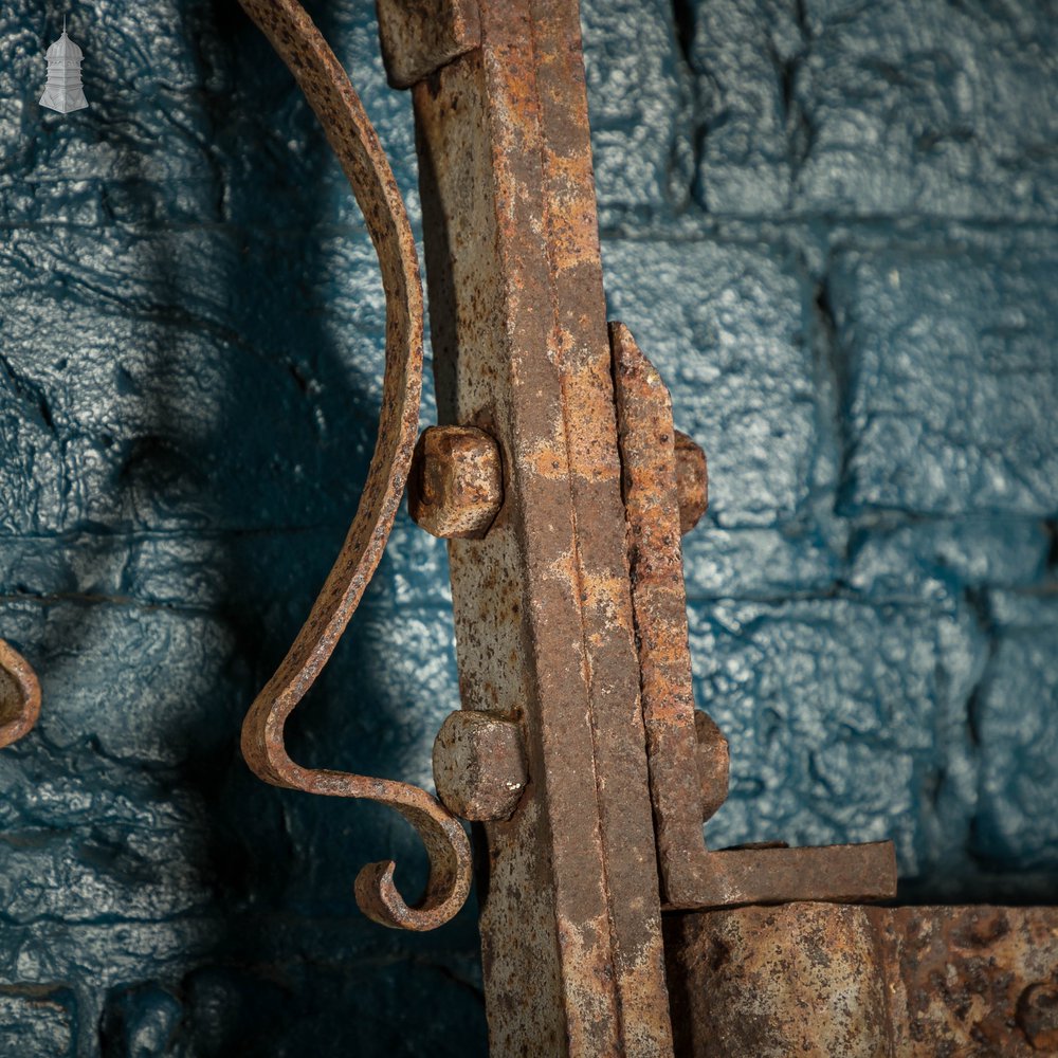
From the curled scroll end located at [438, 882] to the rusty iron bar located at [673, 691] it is 7.2 centimetres.
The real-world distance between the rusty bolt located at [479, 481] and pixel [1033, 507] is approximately 25.8 centimetres.
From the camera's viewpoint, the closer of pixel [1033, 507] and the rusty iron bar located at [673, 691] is the rusty iron bar located at [673, 691].
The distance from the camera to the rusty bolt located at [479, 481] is 52.7 centimetres.
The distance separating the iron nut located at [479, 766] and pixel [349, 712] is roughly 13.4 centimetres.
